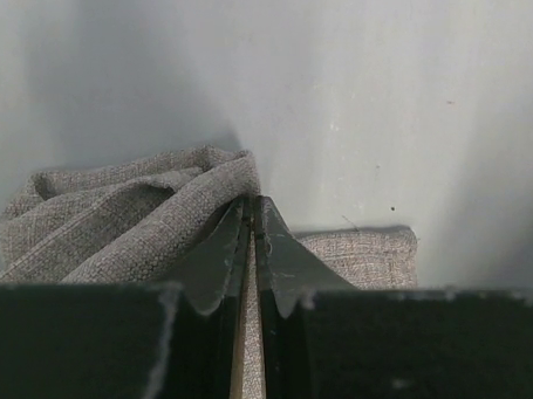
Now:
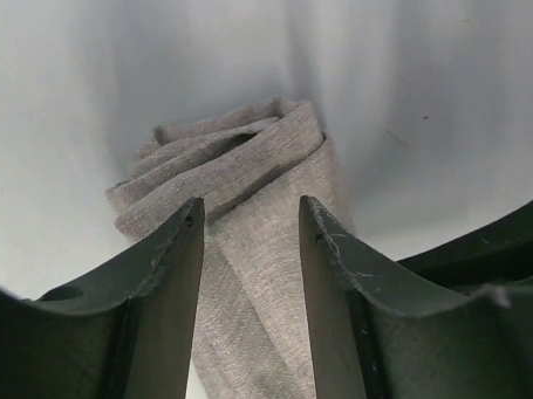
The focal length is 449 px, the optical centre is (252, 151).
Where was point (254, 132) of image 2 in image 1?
moved
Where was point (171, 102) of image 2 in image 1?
[65, 162]
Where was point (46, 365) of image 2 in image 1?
on the gripper
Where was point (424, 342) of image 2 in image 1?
on the gripper
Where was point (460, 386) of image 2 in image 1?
on the gripper
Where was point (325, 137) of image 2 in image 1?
moved
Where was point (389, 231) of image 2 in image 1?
hidden
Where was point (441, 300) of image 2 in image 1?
on the gripper
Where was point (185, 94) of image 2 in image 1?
[85, 153]
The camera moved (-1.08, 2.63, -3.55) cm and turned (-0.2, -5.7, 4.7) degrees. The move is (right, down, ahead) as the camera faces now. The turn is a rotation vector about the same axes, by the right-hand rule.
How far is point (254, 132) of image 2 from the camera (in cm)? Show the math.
In image 1: it moved, so can't triangulate
Depth: about 16.6 cm
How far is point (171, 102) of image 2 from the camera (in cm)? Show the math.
In image 1: (65, 162)
Lens distortion: small
Without the rotation = (65, 162) rotated by (0.2, 5.7, -4.7) degrees = (117, 173)
Shift in y = 173 - 102 = 71 px
Pixels from centre = 173 - 151 = 22 px
Depth = (focal length * move down - pixels from centre * move ahead) / shift = (449 * 2.63 - 22 * (-3.55)) / 71 = (1180.87 - (-78.1)) / 71 = 1258.97 / 71 = 17.7 cm
